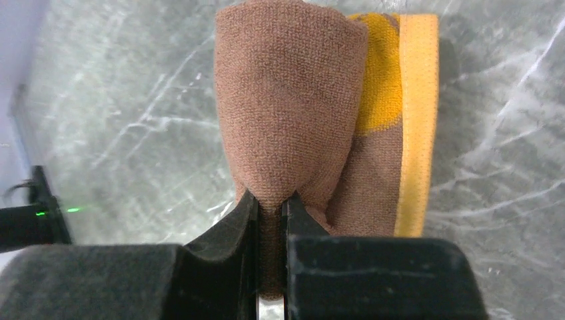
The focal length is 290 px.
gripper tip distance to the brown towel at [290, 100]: 5 cm
